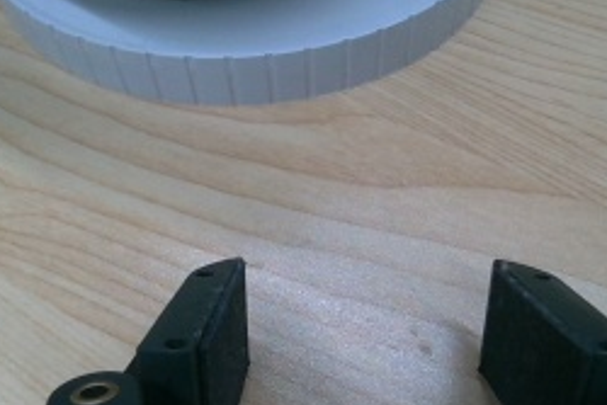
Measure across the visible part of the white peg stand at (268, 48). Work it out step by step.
True size ≈ 11.5 cm
Edge pixels: (35, 48), (435, 48)
Size in pixels = 435 - 35 = 400 px
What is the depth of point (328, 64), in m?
0.14
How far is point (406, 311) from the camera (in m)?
0.11
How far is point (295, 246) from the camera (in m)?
0.12
